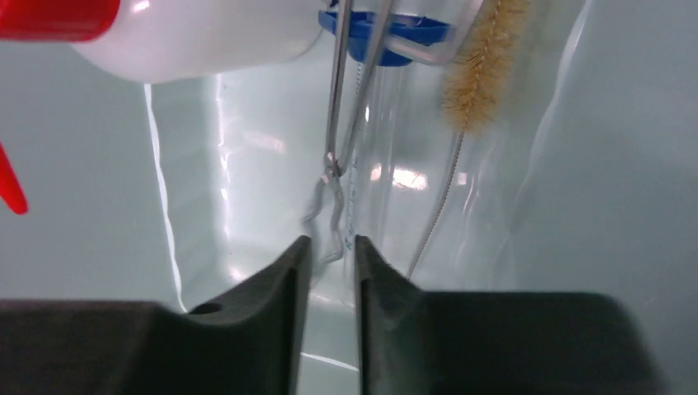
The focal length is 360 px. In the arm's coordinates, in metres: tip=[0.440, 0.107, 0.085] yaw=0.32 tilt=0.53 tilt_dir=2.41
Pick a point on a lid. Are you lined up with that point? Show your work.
Lid: pixel (34, 20)
Where the gripper would land: (365, 188)
Gap right in the image ≈ -0.038 m
Gap up in the image ≈ 0.081 m
Image right, in the arm's axes = (cos(yaw), sin(yaw)) = (cos(0.32), sin(0.32)) = (0.949, 0.315)
Image up, in the arm's axes = (-sin(yaw), cos(yaw)) = (-0.315, 0.949)
Move = gap right × image right + gap up × image up = -0.038 × (0.949, 0.315) + 0.081 × (-0.315, 0.949) = (-0.062, 0.065) m
New position = tip + move = (0.440, 0.107) + (-0.062, 0.065) = (0.378, 0.172) m
Distance to move = √((-0.062)² + 0.065²) = 0.090 m
Lined up (within 0.02 m)? 0.090 ≥ 0.02, so no
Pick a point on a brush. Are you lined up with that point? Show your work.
Brush: pixel (476, 80)
Where the gripper would land: (365, 188)
Gap right in the image ≈ 0.052 m
Gap up in the image ≈ 0.062 m
Image right, in the arm's axes = (cos(yaw), sin(yaw)) = (cos(0.32), sin(0.32)) = (0.949, 0.315)
Image up, in the arm's axes = (-sin(yaw), cos(yaw)) = (-0.315, 0.949)
Move = gap right × image right + gap up × image up = 0.052 × (0.949, 0.315) + 0.062 × (-0.315, 0.949) = (0.030, 0.075) m
New position = tip + move = (0.440, 0.107) + (0.030, 0.075) = (0.470, 0.182) m
Distance to move = √(0.030² + 0.075²) = 0.081 m
Lined up (within 0.02 m)? 0.081 ≥ 0.02, so no
